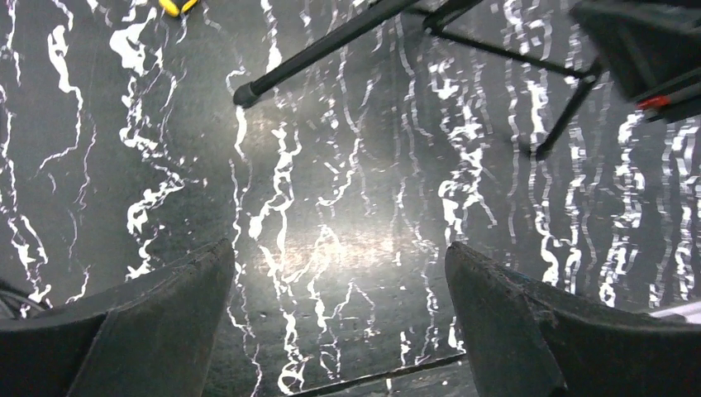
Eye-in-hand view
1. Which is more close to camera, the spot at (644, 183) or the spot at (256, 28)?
the spot at (256, 28)
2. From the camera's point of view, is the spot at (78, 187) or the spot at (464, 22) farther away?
the spot at (464, 22)
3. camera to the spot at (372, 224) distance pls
39.1 cm
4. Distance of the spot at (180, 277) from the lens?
10.0 cm
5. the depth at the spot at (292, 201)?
36.3 cm
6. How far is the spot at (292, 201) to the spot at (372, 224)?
9.1 cm
